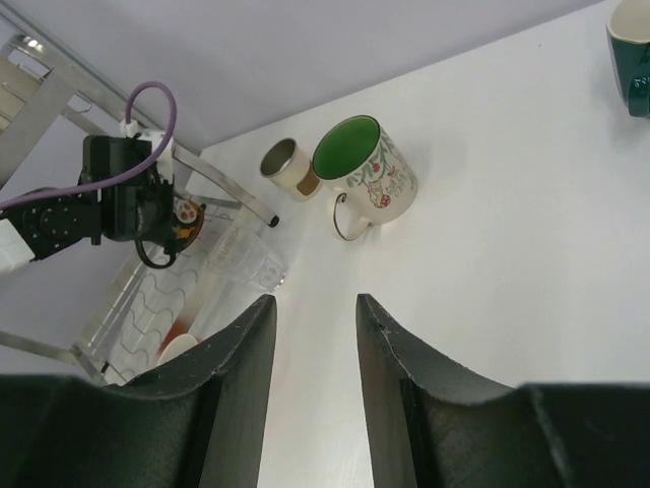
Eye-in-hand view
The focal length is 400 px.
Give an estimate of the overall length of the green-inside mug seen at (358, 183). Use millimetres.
About 145 millimetres, I think.
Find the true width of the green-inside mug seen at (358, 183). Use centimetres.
About 9.8 centimetres.
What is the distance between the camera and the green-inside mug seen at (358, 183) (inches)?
Roughly 18.9 inches from the viewpoint.
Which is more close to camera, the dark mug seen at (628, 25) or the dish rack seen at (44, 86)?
The dark mug, it seems.
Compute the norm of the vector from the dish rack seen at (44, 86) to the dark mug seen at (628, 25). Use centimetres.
I'd say 59.2 centimetres.
